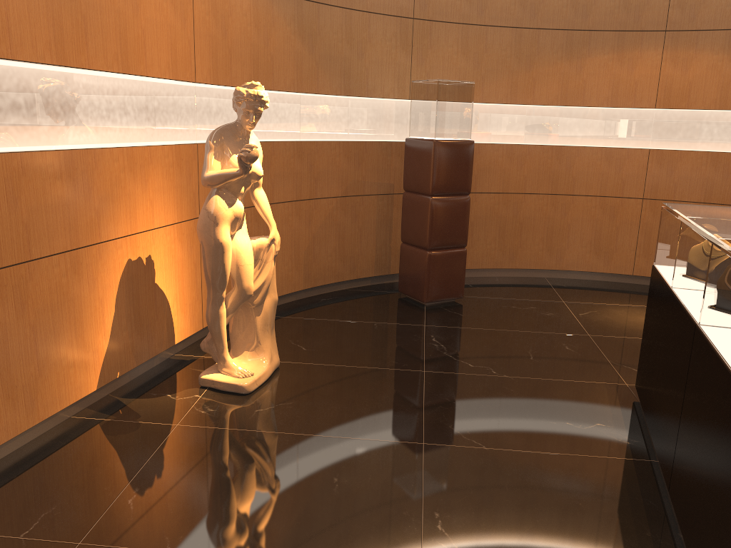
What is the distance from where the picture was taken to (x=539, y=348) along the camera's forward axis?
15.8 ft

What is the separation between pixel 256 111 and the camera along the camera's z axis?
11.8 ft

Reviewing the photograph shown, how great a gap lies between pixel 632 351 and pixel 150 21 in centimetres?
404

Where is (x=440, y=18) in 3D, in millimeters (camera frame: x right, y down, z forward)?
(731, -2477, 6143)

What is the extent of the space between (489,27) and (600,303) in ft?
9.65

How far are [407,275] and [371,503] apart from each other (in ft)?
10.9

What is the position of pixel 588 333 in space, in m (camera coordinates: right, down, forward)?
(1.83, 0.49, 5.19)

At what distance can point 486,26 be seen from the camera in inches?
248

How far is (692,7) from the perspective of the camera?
615 cm

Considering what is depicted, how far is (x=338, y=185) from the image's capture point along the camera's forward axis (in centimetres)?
592

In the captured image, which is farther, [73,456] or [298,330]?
[298,330]

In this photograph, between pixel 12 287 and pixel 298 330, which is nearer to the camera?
pixel 12 287

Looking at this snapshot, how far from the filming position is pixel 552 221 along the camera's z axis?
687 centimetres

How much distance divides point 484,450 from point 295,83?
3.46 m

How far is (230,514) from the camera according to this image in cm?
268

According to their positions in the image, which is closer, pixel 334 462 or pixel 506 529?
pixel 506 529

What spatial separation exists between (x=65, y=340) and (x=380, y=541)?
6.41 feet

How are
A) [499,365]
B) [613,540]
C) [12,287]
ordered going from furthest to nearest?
[499,365]
[12,287]
[613,540]

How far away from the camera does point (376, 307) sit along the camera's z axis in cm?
573

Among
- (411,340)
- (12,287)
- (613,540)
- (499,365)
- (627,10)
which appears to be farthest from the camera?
(627,10)

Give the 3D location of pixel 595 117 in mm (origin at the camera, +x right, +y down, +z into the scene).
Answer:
(2388, -1631, 6588)

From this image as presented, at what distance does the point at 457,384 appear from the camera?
4.09m

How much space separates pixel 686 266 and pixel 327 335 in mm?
2716
